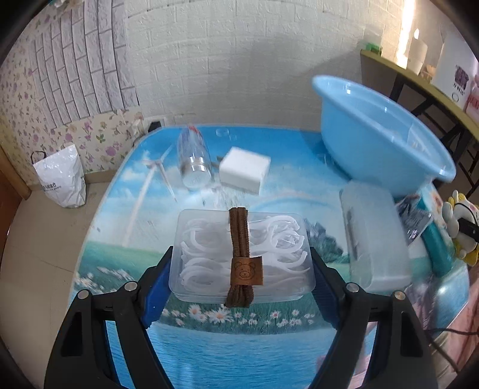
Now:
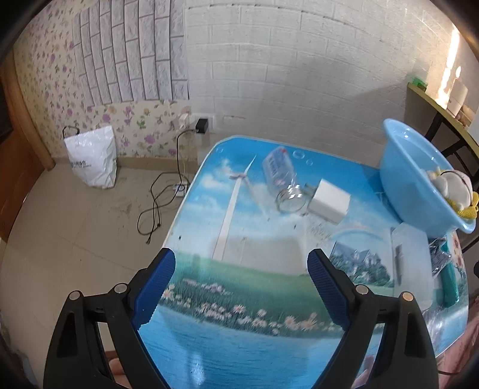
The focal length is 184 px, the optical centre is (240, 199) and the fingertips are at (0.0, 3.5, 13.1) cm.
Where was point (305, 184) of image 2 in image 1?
[217, 157]
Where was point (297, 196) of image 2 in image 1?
[198, 169]
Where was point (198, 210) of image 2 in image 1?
[115, 202]
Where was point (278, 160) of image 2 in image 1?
[184, 138]
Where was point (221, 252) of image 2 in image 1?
[128, 238]
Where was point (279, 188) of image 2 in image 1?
[181, 165]
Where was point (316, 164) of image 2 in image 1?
[241, 137]
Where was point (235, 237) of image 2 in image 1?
[141, 221]
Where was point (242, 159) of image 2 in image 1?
[161, 147]
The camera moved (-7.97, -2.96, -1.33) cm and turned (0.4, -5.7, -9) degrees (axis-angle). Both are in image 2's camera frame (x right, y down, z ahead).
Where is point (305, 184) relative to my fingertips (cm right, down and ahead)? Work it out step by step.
In image 1: (217, 157)
Lens distortion: small
Corrected for the turn = (217, 157) rotated by (-0.4, 5.7, 9) degrees = (242, 157)
Disparity in x = 242 - 305 = -63 px
Pixels from centre = 242 - 240 = 2 px
Depth = (focal length * move right - pixels from centre * move ahead) / disparity = (184 * (-7.97) - 2 * (-1.33)) / (-63) = (-1466.48 - (-2.66)) / (-63) = -1463.82 / (-63) = 23.2 cm
Right of the camera ~ 8.7 cm
Down from the camera ~ -2.0 cm
From the fingertips = (right, down, depth) - fingertips = (8.7, -2.0, 23.2) - (0.0, 3.5, 13.1) = (8.7, -5.5, 10.1) cm
Is that point where the fingertips would close? no
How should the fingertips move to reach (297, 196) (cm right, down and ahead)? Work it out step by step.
In image 1: (198, 169)
Lens distortion: small
Corrected for the turn = (198, 169) rotated by (-0.4, 5.7, 9) degrees = (222, 166)
Disparity in x = 222 - 297 = -75 px
Pixels from centre = 222 - 240 = -18 px
Depth = (focal length * move right - pixels from centre * move ahead) / disparity = (184 * (-7.97) - (-18) * (-1.33)) / (-75) = (-1466.48 - 23.94) / (-75) = -1490.42 / (-75) = 19.9 cm
Right of the camera ~ 6.3 cm
Down from the camera ~ -0.4 cm
From the fingertips = (right, down, depth) - fingertips = (6.3, -0.4, 19.9) - (0.0, 3.5, 13.1) = (6.3, -3.9, 6.8) cm
Is that point where the fingertips would close? no
